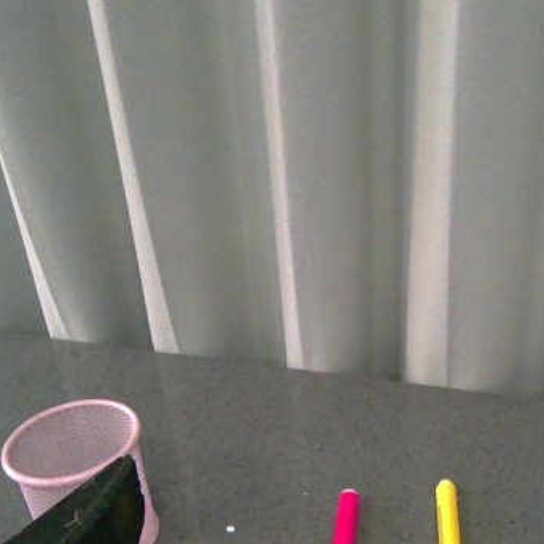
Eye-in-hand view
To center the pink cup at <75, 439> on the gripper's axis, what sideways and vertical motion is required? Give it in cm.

It's 20.9 cm to the left and 23.8 cm down.

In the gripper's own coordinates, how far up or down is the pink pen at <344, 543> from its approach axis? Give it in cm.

Shift 28.9 cm down.

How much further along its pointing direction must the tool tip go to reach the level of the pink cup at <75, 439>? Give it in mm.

Something like 299 mm.

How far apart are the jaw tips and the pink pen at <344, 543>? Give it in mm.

About 380 mm straight-line.

